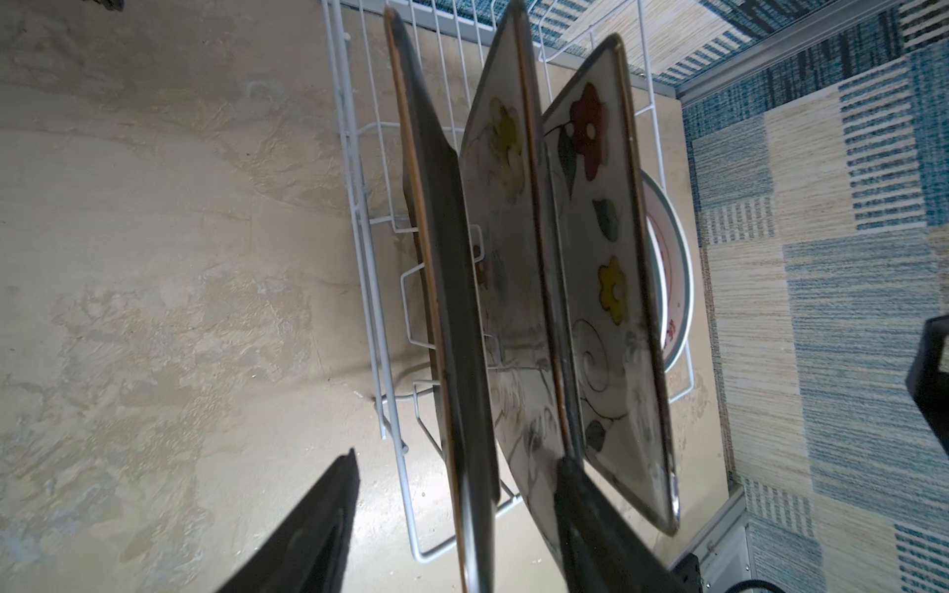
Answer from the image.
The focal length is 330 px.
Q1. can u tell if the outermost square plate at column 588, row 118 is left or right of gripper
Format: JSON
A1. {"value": "right"}

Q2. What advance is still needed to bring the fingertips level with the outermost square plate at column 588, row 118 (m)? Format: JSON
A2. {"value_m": 0.126}

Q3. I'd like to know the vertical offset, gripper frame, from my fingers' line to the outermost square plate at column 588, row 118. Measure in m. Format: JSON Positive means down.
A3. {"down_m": -0.084}

